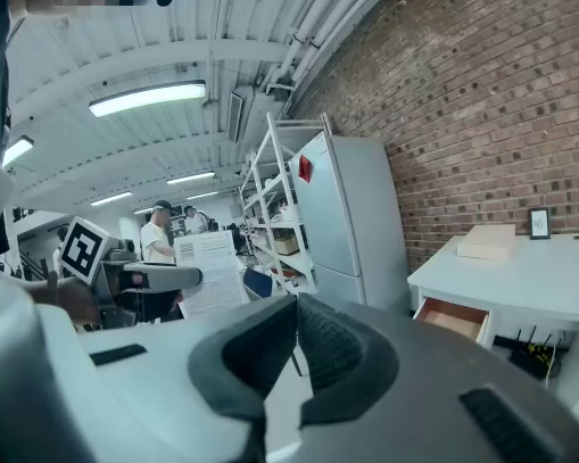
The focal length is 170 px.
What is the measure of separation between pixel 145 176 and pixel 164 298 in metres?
4.781

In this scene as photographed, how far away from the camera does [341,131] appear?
1.416 m

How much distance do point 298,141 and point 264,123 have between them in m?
1.045

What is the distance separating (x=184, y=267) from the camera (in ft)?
0.719

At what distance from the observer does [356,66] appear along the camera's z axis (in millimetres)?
973

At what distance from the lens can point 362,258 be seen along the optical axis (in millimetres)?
951

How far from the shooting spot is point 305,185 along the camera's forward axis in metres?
1.134

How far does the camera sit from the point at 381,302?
1.040m

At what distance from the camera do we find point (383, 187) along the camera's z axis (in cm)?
101.5

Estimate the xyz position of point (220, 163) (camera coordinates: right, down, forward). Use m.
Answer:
(-1.796, -1.711, 4.052)

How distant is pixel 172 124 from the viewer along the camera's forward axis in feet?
6.866

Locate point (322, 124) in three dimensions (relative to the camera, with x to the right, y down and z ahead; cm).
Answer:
(31.4, -102.7, 145.7)

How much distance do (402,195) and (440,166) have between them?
35.0 cm

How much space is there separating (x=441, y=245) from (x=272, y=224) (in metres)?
1.679

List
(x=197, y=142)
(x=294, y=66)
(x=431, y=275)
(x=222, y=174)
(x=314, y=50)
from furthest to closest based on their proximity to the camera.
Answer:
(x=222, y=174) → (x=197, y=142) → (x=294, y=66) → (x=314, y=50) → (x=431, y=275)

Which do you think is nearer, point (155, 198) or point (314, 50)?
point (314, 50)

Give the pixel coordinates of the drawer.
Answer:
(451, 320)

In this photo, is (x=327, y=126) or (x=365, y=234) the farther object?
(x=327, y=126)
